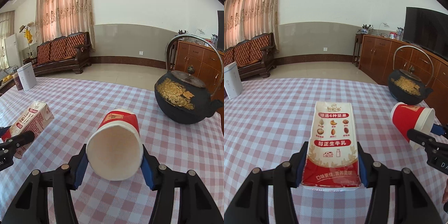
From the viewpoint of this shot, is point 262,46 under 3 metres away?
yes
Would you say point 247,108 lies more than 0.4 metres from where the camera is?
no
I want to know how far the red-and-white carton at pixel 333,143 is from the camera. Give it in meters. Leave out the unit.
0.102
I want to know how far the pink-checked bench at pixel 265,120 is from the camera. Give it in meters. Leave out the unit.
0.197
